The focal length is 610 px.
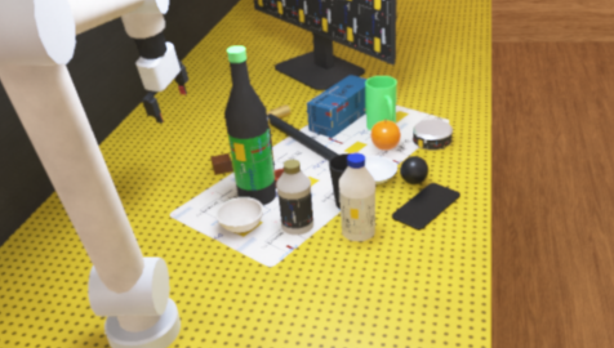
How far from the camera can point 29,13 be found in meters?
0.568

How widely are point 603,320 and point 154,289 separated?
5.393 feet

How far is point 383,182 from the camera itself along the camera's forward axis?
121.3 cm

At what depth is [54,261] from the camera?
109.4 cm

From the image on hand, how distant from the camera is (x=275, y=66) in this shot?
5.694 ft

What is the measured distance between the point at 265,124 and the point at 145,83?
216 mm

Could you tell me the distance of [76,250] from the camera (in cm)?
111.5

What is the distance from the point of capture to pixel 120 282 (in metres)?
0.825

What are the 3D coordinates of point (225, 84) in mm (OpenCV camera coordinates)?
(-220, -239, 1681)

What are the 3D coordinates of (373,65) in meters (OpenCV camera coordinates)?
(0.184, -0.299, 1.723)

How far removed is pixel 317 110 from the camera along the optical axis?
4.521 feet

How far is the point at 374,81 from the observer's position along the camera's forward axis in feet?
4.594

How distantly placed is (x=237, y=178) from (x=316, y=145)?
229mm

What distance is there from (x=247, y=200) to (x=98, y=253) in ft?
1.341

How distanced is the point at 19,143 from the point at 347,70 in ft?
2.788

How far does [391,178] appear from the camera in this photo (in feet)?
4.073

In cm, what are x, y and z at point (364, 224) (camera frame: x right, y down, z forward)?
(10.0, 8.9, 106.2)
